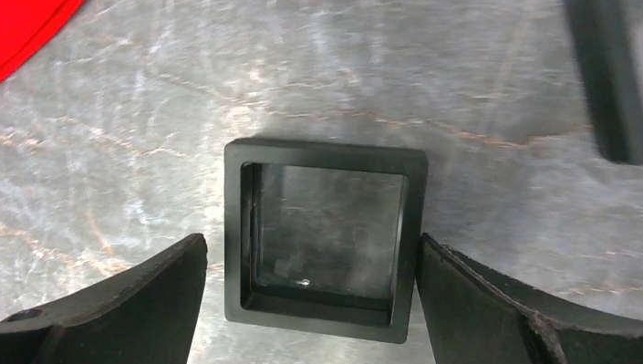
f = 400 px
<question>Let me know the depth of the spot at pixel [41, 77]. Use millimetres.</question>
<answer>168 mm</answer>
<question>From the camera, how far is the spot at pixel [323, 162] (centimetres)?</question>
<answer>14.1 cm</answer>
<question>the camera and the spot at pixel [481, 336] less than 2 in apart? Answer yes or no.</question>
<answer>no</answer>
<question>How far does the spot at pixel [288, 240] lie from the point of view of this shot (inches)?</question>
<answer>6.4 in</answer>
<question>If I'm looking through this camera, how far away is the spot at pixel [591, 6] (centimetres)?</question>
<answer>11.5 cm</answer>
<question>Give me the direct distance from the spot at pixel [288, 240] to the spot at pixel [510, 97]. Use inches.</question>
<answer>3.9 in</answer>
